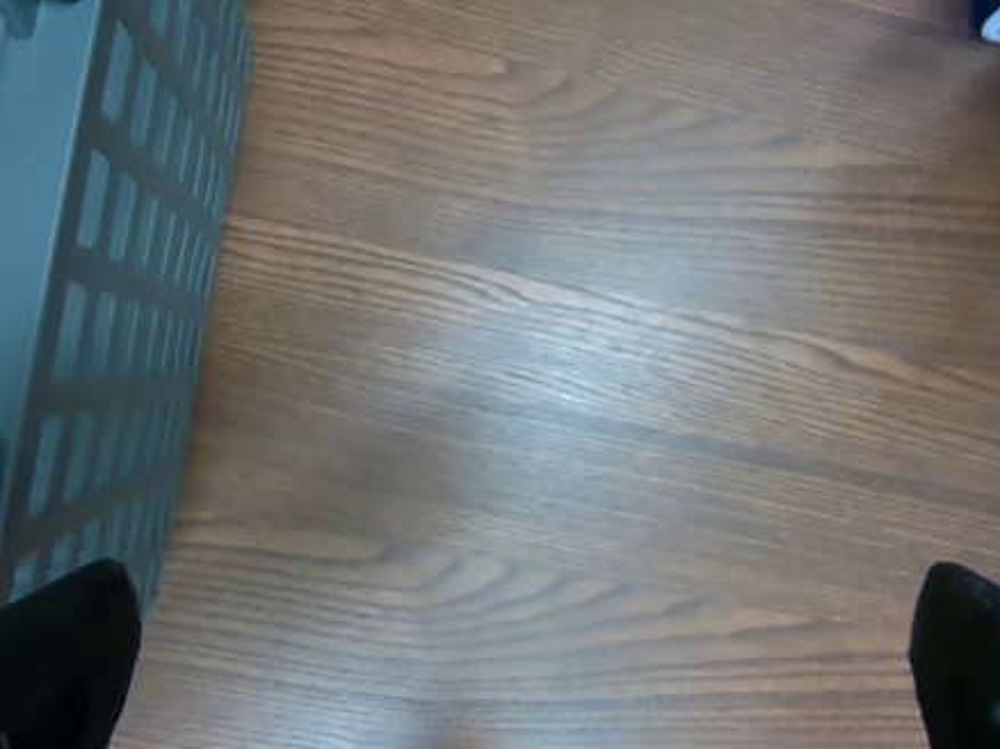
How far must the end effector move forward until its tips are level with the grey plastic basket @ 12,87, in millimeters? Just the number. 109
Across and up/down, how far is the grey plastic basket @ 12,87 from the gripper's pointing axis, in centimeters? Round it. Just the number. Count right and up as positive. (-12, 5)
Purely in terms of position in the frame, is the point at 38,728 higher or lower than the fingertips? lower
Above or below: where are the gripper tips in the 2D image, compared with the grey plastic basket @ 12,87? below
